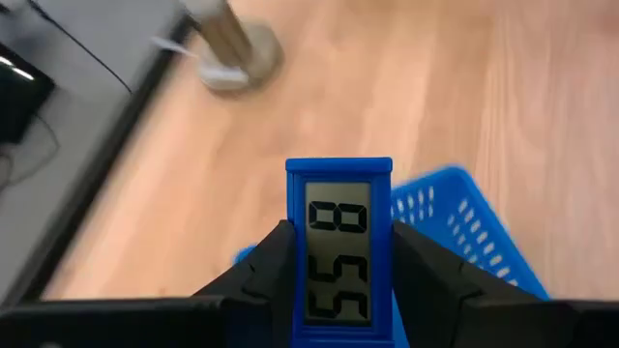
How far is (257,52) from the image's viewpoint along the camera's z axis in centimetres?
34.0

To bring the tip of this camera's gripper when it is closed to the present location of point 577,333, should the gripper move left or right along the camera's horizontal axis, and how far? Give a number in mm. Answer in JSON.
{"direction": "right", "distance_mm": 21}

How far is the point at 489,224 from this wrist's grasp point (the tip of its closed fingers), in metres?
0.110

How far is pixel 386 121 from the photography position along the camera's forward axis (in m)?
0.282

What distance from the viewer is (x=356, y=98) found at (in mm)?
302

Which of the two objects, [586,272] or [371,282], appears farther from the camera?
[586,272]

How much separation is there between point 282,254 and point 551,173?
23.8 cm

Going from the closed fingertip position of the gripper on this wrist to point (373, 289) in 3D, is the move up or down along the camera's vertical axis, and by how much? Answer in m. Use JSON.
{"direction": "down", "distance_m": 0.017}

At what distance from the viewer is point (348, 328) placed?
0.103m

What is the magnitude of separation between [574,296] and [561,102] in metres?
0.149

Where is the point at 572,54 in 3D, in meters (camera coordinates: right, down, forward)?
(0.221, -0.104, 0.263)

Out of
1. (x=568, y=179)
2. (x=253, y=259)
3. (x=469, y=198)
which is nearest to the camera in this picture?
(x=253, y=259)

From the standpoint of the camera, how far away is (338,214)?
0.338ft

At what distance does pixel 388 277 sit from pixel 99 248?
0.312 meters

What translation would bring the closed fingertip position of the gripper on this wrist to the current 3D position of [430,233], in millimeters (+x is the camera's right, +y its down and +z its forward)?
(77, 22, 119)

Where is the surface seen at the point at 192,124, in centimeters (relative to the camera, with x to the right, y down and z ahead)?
(-13.1, -5.8, 34.3)

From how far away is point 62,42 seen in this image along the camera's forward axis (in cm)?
214.7

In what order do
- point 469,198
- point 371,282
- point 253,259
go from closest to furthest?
point 253,259
point 371,282
point 469,198

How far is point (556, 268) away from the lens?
203 mm

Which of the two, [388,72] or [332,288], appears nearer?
[332,288]

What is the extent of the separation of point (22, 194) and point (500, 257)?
2138 mm

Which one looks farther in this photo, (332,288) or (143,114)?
(143,114)

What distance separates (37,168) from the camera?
165.3cm

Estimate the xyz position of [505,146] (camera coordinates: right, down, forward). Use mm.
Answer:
(153, -24, 245)

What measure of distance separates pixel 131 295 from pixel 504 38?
412 millimetres

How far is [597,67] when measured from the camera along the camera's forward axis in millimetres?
253

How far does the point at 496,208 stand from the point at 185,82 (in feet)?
1.154
